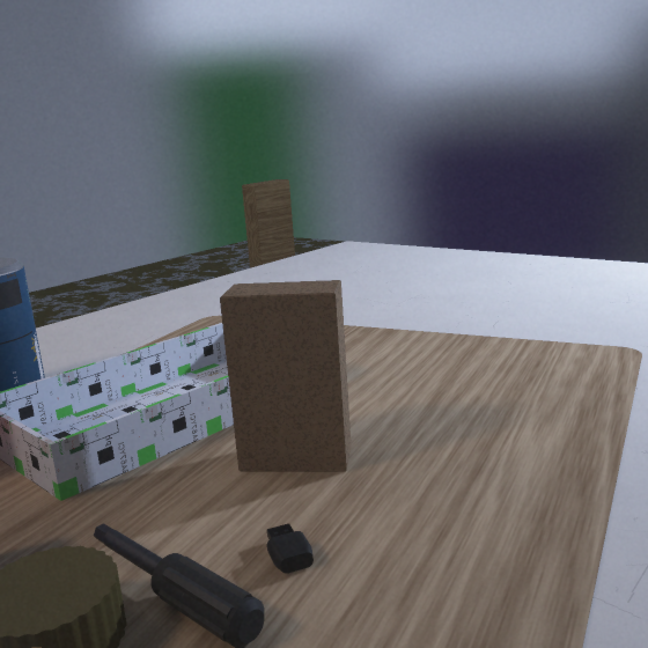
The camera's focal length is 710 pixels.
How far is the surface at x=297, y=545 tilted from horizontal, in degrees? ~3°
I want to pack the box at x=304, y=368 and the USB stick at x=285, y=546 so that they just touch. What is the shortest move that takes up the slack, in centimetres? ~7 centimetres
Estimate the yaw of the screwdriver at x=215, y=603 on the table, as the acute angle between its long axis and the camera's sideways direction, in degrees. ~42°
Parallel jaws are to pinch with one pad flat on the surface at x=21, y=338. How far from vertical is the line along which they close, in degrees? ~90°
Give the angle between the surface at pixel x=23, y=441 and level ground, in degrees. ~90°
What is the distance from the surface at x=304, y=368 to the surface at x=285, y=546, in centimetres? ~11 centimetres
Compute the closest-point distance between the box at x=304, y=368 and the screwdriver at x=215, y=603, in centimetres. ~9 centimetres
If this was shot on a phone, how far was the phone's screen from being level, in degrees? ~74°
